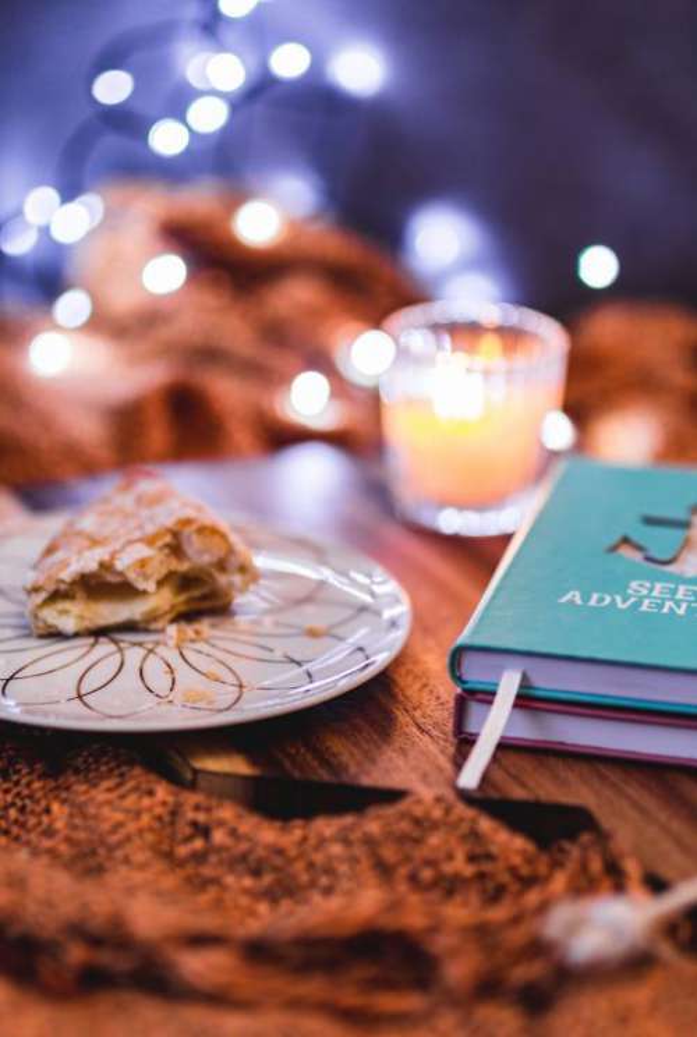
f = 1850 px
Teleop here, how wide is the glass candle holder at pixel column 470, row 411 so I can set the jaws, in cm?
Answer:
7.6 cm
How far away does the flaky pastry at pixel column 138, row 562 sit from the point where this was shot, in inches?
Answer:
24.9 in
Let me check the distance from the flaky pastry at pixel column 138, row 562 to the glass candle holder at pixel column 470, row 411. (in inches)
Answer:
8.0 in
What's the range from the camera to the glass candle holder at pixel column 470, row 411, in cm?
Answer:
78.1 cm
